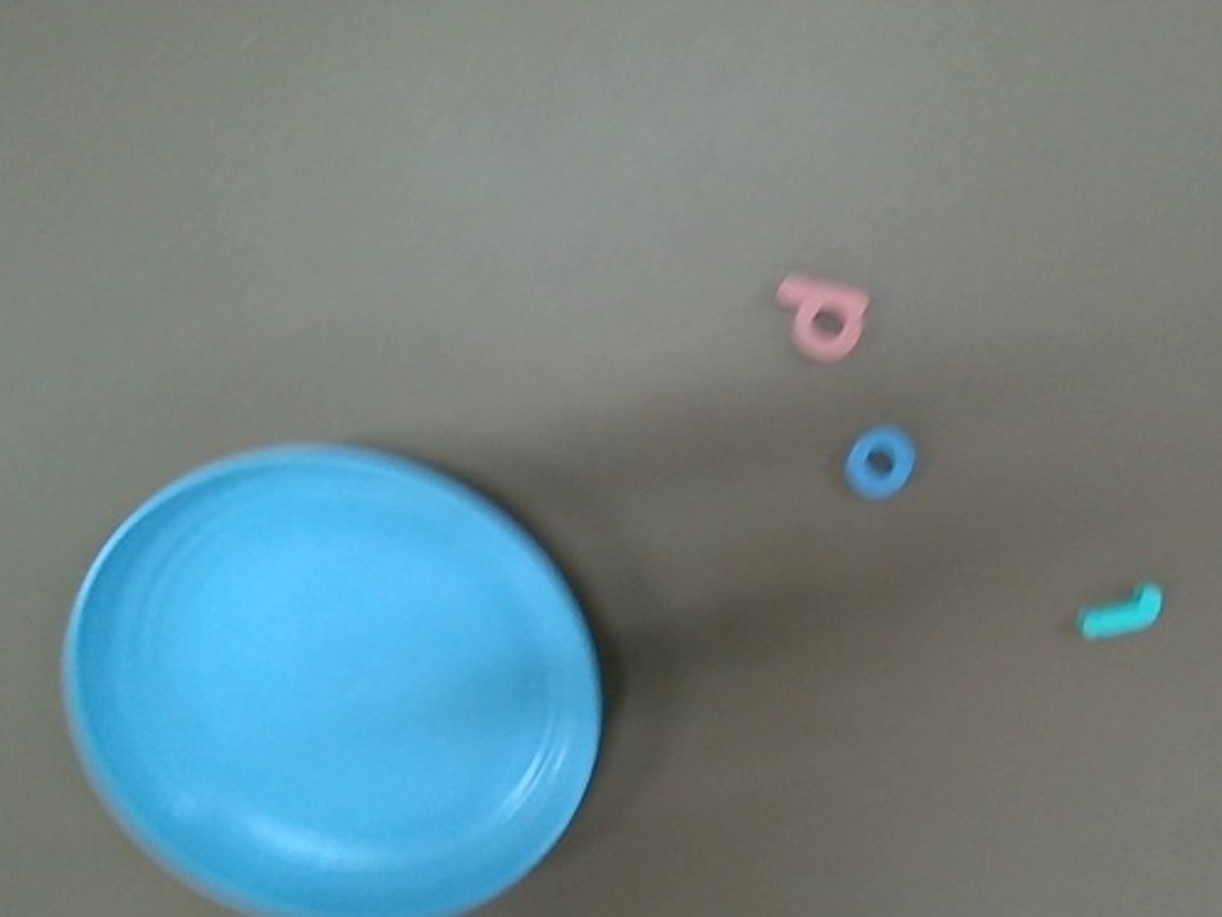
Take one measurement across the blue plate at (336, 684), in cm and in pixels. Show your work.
Actual size ≈ 19.7 cm
Edges: (65, 688), (597, 688)
Size in pixels = 597 − 65 = 532 px
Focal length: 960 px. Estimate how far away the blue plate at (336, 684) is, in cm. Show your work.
Distance from the camera = focal length × actual size / size in pixels = 960 × 19.7 / 532 = 35.5 cm
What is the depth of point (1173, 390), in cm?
36.3
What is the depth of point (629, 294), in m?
0.343
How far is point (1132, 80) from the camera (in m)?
0.328
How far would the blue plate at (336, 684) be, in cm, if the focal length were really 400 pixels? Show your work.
Distance from the camera = focal length × actual size / size in pixels = 400 × 19.7 / 532 = 14.8 cm
